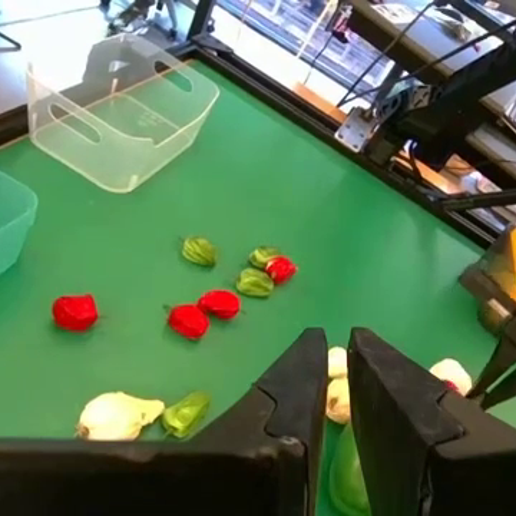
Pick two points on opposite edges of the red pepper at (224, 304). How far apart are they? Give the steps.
Actual size ≈ 3.9 cm
Endpoints: (198, 304), (240, 304)
Size in pixels = 240 - 198 = 42 px
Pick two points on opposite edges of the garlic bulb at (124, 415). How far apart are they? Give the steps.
Actual size ≈ 5.5 cm
Endpoints: (80, 415), (158, 415)
Size in pixels = 158 - 80 = 78 px
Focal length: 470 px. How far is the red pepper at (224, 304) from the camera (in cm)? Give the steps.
Depth = focal length · actual size / size in pixels = 470 · 3.9 / 42 = 43.6 cm
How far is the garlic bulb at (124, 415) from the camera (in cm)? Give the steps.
Depth = focal length · actual size / size in pixels = 470 · 5.5 / 78 = 33.1 cm
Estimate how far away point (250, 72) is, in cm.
82.0
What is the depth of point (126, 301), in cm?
41.7
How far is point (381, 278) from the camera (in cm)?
62.6
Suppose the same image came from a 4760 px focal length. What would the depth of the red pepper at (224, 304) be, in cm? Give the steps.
Depth = focal length · actual size / size in pixels = 4760 · 3.9 / 42 = 442.0 cm
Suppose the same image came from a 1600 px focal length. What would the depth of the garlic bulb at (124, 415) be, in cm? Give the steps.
Depth = focal length · actual size / size in pixels = 1600 · 5.5 / 78 = 112.8 cm
